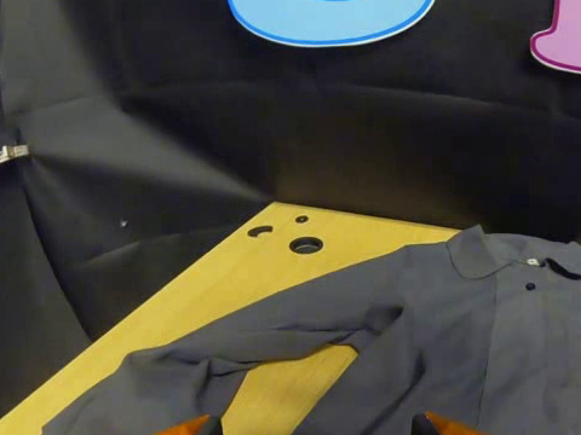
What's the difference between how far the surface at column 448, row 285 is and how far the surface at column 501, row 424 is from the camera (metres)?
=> 0.194m
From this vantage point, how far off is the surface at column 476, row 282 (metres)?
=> 0.448m
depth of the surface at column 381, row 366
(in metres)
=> 0.333m
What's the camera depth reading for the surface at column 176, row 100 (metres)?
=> 0.685m
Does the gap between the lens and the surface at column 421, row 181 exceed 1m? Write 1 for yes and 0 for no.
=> 0
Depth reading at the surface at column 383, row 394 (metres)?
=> 0.307m
